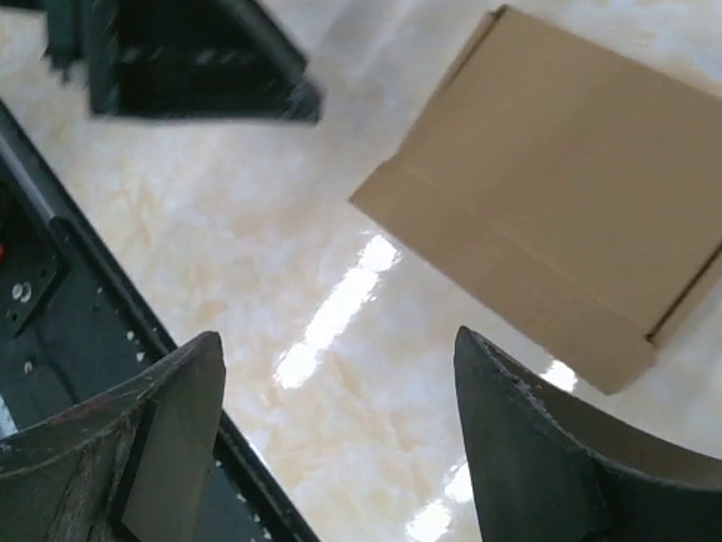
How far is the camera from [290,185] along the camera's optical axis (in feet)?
1.041

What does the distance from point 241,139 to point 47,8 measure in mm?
151

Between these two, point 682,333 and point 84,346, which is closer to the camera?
point 682,333

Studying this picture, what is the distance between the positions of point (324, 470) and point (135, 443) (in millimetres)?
205

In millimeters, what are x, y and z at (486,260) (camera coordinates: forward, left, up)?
(220, -48, 4)

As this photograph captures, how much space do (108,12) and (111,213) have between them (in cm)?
22.1

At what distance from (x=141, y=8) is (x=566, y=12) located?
0.181m

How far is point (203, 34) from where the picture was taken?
0.205 metres

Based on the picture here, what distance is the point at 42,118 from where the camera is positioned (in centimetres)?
44.5

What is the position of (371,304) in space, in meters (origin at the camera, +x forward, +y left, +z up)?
(0.281, -0.005, -0.016)

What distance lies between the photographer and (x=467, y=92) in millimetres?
242

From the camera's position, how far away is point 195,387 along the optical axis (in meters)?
0.120

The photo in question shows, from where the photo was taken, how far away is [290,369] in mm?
297

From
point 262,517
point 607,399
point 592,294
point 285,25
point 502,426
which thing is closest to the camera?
point 502,426

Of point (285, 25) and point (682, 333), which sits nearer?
point (682, 333)

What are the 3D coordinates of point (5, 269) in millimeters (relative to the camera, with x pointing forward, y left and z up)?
(417, 261, 1)

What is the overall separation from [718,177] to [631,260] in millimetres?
40

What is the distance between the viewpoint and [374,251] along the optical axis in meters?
0.285

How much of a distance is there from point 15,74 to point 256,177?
0.294 meters

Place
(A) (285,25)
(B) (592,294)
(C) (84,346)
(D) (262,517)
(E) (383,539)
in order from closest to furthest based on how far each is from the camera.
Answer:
(B) (592,294) → (E) (383,539) → (D) (262,517) → (A) (285,25) → (C) (84,346)

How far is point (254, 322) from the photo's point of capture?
1.028 feet

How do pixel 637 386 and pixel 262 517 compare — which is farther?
pixel 262 517

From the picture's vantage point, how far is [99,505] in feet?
0.244
